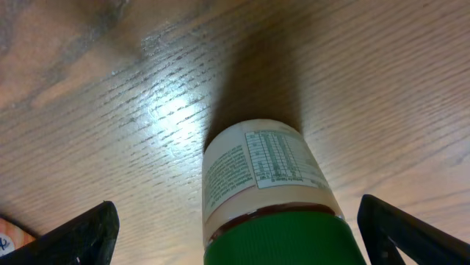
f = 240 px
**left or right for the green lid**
Right

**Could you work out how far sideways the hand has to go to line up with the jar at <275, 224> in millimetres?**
16 mm right

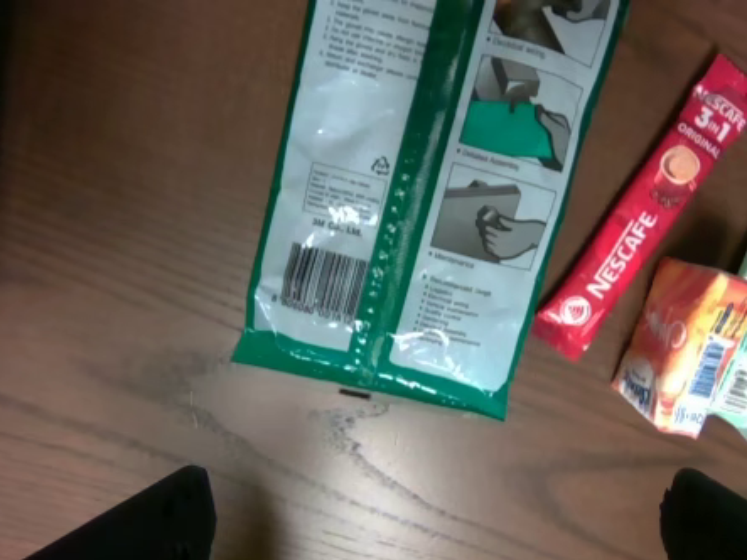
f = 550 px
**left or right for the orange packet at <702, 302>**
Right

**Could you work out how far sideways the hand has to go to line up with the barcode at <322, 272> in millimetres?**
51 mm left

